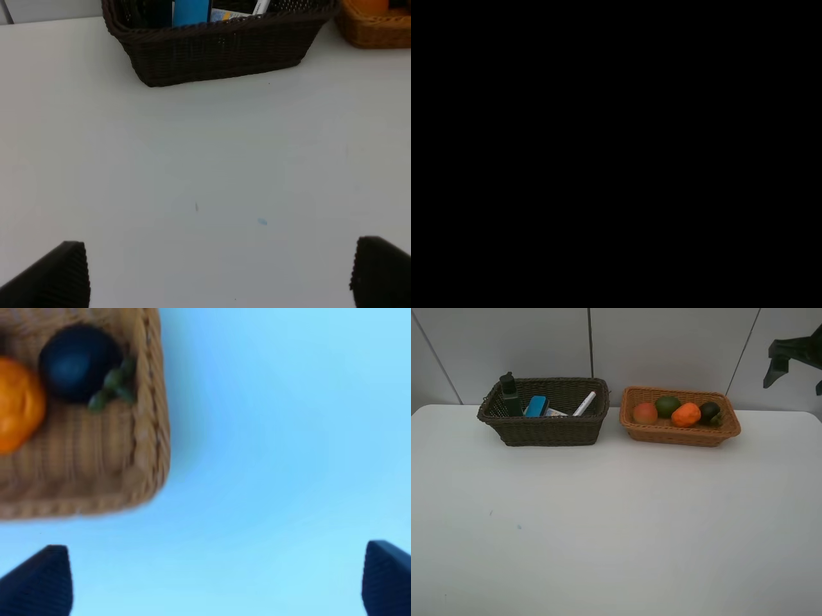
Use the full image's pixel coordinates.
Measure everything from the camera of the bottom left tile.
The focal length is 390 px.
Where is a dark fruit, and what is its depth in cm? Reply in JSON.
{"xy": [78, 363], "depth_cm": 28.9}
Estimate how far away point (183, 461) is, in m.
0.341
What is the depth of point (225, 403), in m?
0.344
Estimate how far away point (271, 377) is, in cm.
34.5
